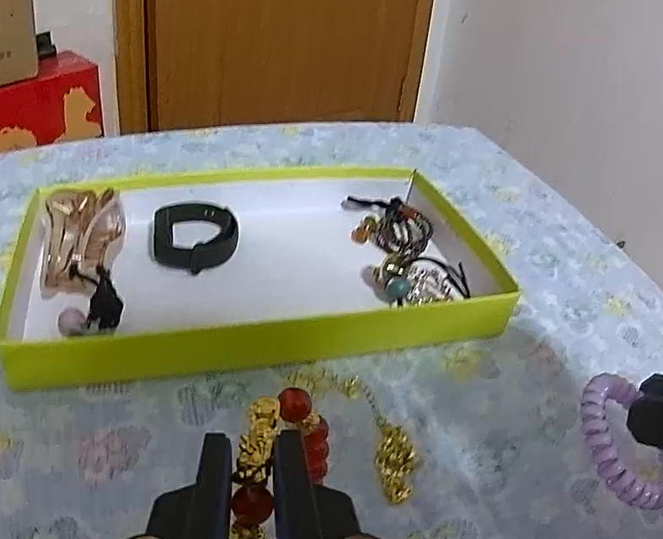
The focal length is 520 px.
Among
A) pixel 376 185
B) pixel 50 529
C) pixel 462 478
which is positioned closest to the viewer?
pixel 50 529

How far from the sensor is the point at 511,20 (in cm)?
127.0

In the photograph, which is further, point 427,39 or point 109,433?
point 427,39

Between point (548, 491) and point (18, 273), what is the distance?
29.8cm

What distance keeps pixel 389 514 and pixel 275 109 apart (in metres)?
1.137

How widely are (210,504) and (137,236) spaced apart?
0.883ft

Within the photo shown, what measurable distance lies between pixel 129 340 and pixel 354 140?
349 millimetres

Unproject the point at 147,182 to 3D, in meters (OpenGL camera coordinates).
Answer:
(-0.123, 0.060, -0.331)

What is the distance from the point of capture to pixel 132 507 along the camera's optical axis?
0.180 m

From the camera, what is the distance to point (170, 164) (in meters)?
0.419

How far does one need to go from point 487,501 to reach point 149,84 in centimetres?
100.9

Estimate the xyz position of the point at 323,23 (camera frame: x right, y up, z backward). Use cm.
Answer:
(0.0, 60.0, -116.6)

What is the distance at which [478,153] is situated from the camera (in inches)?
21.04

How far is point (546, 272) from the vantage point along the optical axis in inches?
14.46

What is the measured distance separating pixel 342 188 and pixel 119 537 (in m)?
0.282

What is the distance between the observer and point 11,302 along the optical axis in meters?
0.227

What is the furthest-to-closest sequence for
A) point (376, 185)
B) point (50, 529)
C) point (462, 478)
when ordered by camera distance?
point (376, 185), point (462, 478), point (50, 529)

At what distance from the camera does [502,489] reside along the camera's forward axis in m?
0.214

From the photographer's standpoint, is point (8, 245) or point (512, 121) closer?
point (8, 245)

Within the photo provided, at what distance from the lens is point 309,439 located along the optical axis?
0.130 metres

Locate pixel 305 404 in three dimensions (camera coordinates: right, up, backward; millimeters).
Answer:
(-6, -35, -133)

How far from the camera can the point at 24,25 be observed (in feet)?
2.069

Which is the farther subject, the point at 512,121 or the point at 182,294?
the point at 512,121
